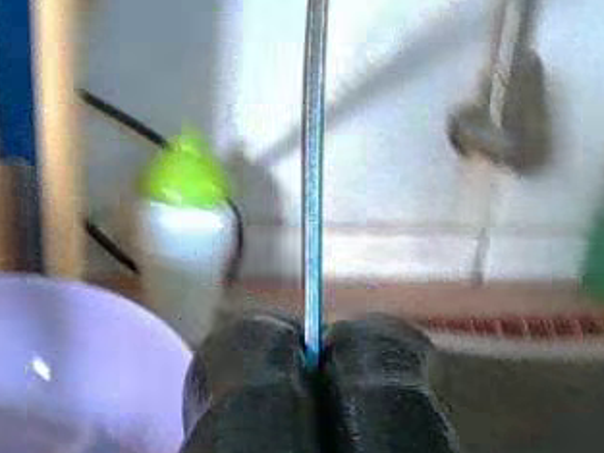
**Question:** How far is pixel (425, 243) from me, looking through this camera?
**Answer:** Estimated at 55.6 cm.

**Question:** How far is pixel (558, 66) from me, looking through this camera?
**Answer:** Estimated at 54.5 cm.

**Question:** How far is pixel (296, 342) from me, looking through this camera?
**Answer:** Estimated at 9.8 cm.

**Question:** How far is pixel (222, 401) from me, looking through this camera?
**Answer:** Estimated at 7.6 cm.

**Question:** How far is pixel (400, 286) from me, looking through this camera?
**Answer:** Estimated at 54.4 cm.

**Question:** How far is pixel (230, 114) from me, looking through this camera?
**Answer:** Estimated at 49.0 cm.

